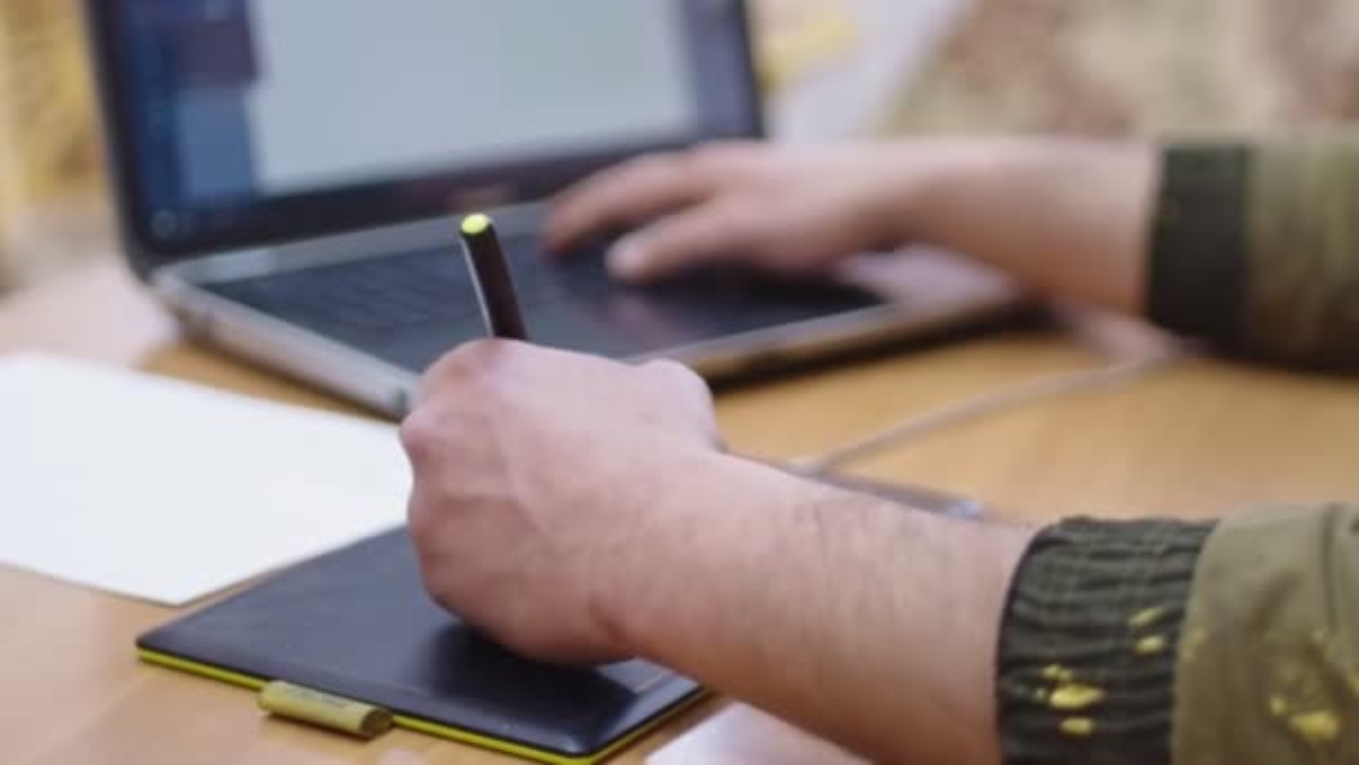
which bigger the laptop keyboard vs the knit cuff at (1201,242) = The laptop keyboard
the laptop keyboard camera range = 1.4 metres
